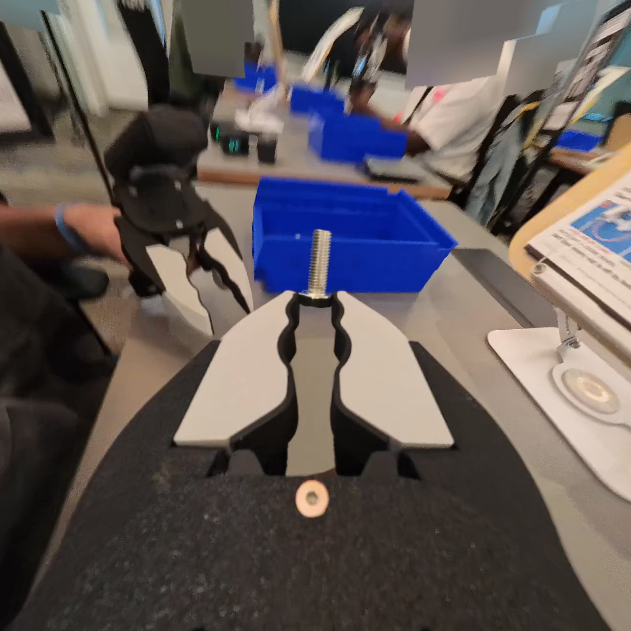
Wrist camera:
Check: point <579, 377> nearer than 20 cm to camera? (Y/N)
N
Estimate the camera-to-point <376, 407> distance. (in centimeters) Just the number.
7.1
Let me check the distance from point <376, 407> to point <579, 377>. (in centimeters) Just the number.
44.4
